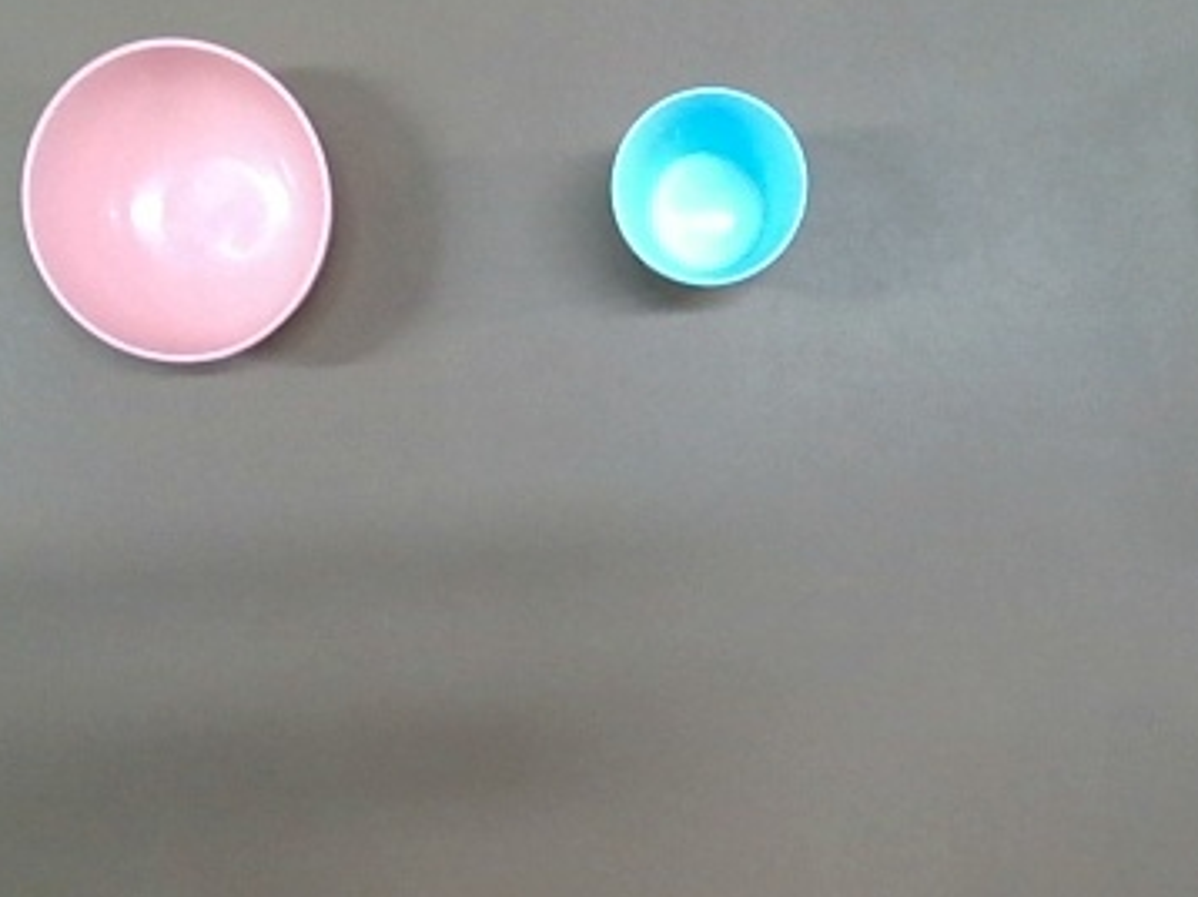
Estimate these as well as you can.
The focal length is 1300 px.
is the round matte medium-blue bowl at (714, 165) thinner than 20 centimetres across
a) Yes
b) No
a) Yes

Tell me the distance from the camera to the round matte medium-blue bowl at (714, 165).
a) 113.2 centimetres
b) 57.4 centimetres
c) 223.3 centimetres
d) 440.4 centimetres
b) 57.4 centimetres

